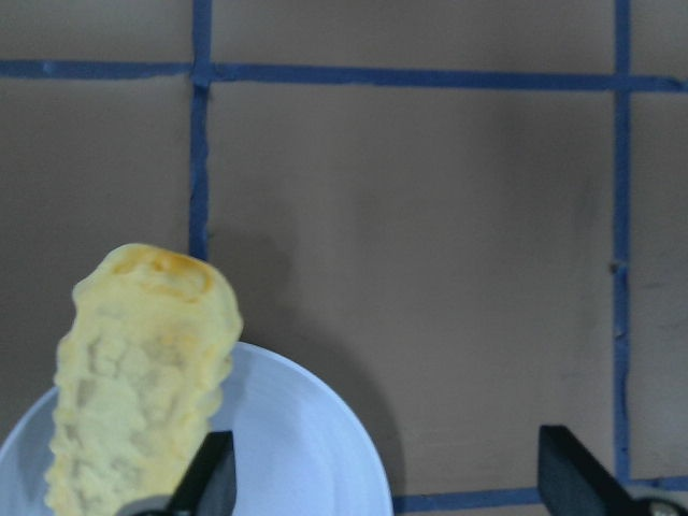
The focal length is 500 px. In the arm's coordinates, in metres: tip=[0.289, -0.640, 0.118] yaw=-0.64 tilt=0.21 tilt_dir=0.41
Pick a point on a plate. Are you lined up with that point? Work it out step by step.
Plate: at (306, 454)
Going straight down, the gripper lands at: (346, 377)
Error right in the picture ≈ -0.022 m
Error up in the picture ≈ -0.040 m
Picture right, in the arm's axes = (cos(yaw), sin(yaw)) = (cos(-0.64), sin(-0.64)) = (0.802, -0.597)
Picture up, in the arm's axes = (-sin(yaw), cos(yaw)) = (0.597, 0.802)
Move = error right × picture right + error up × picture up = -0.022 × (0.802, -0.597) + (-0.040) × (0.597, 0.802) = (-0.042, -0.019) m
Target = tip + move = (0.289, -0.640) + (-0.042, -0.019) = (0.247, -0.659) m
Length of the move = √((-0.042)² + (-0.019)²) = 0.046 m
Lined up (within 0.02 m)? 0.046 ≥ 0.02, so no
